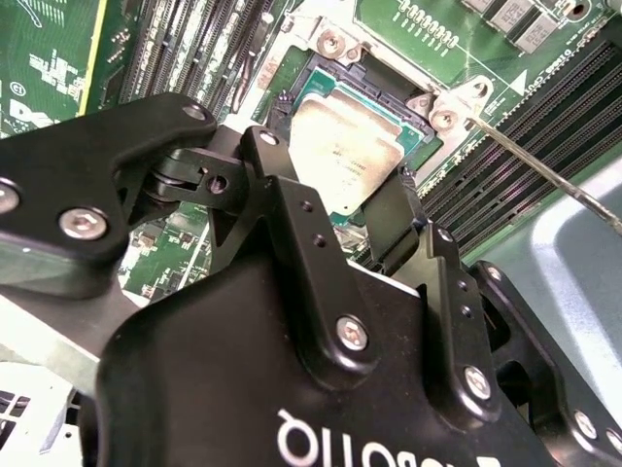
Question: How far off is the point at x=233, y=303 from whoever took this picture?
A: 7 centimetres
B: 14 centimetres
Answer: A

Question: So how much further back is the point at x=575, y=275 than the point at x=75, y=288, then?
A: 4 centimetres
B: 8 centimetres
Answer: B

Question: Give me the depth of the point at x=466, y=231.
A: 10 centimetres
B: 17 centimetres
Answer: B

